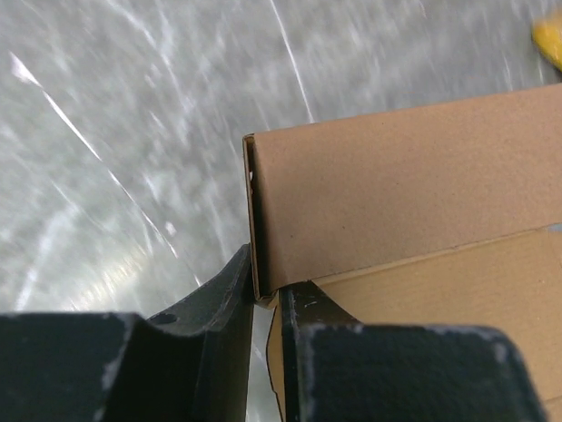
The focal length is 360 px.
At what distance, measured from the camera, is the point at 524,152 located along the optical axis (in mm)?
106

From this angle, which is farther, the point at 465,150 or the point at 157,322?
the point at 465,150

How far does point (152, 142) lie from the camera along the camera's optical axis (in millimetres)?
280

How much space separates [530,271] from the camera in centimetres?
20.8

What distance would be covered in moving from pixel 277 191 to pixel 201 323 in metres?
0.04

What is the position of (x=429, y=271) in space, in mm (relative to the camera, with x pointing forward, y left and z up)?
(202, -85, -35)

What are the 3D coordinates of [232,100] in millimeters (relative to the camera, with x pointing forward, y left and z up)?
(299, 41, 93)

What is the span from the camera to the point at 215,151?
11.42 inches

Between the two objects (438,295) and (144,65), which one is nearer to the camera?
(438,295)

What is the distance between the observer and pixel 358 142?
0.349 ft

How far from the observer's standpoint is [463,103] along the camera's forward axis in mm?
113

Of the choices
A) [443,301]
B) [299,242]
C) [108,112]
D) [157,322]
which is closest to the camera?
[157,322]

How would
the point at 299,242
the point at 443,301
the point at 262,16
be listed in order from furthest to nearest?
the point at 262,16 > the point at 443,301 > the point at 299,242

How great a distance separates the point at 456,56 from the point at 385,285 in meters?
0.28

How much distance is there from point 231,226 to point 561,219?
0.722ft

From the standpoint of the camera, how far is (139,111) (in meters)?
0.28

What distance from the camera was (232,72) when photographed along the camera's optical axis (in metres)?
0.30

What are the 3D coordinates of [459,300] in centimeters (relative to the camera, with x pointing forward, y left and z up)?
(19.9, -10.1, -5.1)

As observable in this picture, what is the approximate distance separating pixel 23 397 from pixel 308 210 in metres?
0.08

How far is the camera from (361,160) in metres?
0.10

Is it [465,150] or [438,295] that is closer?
[465,150]

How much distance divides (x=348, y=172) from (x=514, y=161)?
0.05 metres

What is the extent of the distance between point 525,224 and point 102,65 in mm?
302
